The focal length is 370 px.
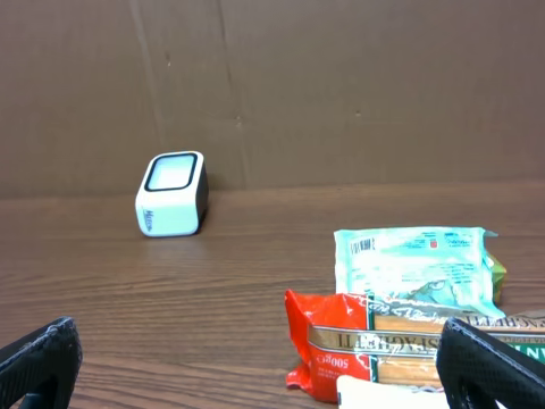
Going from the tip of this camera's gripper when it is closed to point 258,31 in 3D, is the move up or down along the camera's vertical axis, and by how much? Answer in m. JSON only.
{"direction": "up", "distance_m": 0.292}

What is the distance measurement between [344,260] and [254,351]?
4.46 inches

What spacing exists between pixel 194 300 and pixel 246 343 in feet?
0.290

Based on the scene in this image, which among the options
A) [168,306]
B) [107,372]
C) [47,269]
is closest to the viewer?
[107,372]

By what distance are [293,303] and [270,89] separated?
0.394 meters

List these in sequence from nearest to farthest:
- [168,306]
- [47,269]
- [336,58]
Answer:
1. [168,306]
2. [47,269]
3. [336,58]

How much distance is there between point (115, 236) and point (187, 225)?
4.86 inches

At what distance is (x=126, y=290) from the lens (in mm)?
424

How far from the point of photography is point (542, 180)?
565 mm

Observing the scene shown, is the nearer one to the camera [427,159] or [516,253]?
[516,253]

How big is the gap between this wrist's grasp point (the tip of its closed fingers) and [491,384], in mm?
52

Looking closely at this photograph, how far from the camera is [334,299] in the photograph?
282 mm

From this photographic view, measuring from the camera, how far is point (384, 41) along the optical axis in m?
0.526

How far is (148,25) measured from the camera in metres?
0.566

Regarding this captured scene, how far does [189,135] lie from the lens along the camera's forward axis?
2.091ft

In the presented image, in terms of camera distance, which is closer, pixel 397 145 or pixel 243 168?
pixel 397 145

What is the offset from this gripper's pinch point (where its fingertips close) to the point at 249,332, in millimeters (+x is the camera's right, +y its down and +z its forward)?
(-18, 86, 252)

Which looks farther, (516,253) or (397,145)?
(397,145)

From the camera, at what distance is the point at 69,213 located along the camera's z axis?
0.650 metres

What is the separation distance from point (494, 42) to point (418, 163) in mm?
189

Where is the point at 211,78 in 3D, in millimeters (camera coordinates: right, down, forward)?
(-98, -202, 587)

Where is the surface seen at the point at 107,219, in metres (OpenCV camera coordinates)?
(-0.278, 0.026, 0.607)

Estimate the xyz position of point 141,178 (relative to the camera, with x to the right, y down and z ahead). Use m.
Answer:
(-0.249, -0.048, 0.690)

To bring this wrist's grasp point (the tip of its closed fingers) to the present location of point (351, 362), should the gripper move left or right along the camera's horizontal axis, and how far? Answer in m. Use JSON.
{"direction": "right", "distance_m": 0.060}

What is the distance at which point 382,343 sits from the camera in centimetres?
26.5

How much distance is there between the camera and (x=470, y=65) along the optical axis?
1.715 ft

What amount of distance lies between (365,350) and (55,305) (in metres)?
0.348
